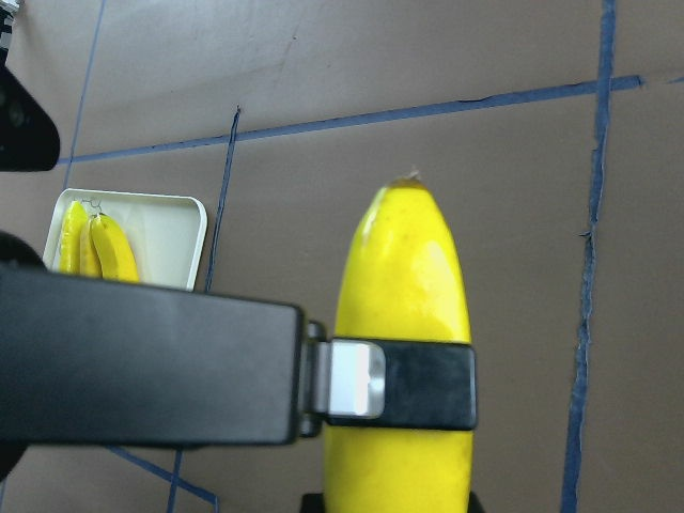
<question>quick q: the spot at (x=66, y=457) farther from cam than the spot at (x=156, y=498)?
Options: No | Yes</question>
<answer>Yes</answer>
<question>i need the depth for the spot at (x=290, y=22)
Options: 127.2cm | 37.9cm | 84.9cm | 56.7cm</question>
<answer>56.7cm</answer>
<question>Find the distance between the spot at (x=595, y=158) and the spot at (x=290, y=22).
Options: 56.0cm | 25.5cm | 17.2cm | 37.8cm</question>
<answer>37.8cm</answer>
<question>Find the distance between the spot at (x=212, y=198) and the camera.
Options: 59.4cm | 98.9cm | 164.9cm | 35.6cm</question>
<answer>59.4cm</answer>
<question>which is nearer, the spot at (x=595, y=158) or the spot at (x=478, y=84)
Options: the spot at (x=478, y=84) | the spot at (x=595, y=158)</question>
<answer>the spot at (x=595, y=158)</answer>
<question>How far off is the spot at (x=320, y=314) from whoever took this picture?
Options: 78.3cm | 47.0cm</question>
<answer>47.0cm</answer>
